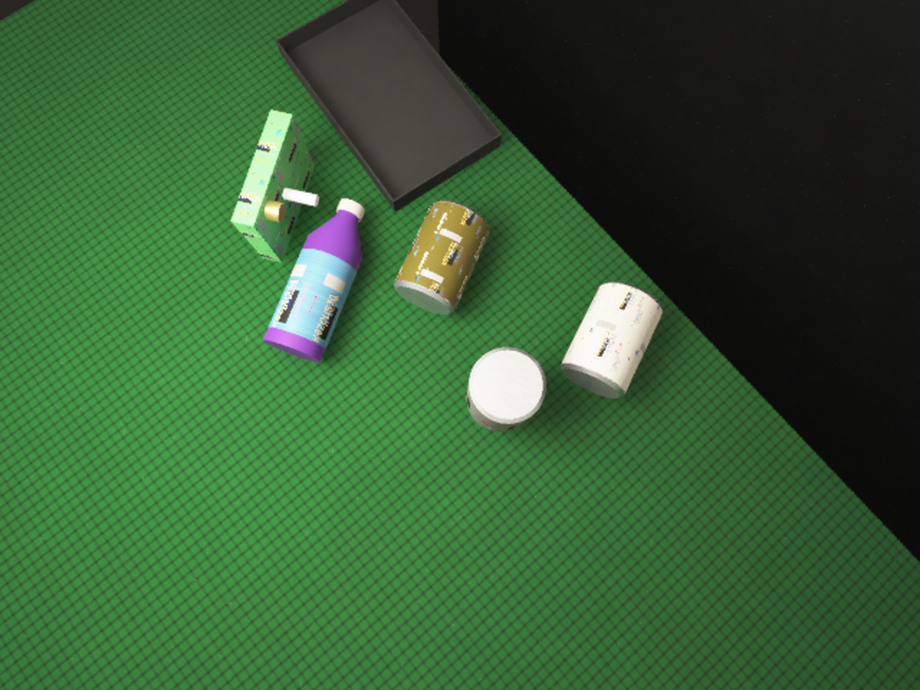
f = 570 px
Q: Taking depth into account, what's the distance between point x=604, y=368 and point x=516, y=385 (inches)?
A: 4.1 inches.
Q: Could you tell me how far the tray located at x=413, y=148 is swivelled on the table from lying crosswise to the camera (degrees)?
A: 55 degrees.
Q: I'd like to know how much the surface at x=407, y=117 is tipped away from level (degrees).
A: 0 degrees.
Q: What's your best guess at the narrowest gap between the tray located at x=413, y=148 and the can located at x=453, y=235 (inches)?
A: 1.5 inches.
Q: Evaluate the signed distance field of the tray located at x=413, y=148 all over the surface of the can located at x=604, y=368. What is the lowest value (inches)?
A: 8.8 inches.
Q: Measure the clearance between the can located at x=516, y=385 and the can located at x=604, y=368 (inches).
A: 1.4 inches.
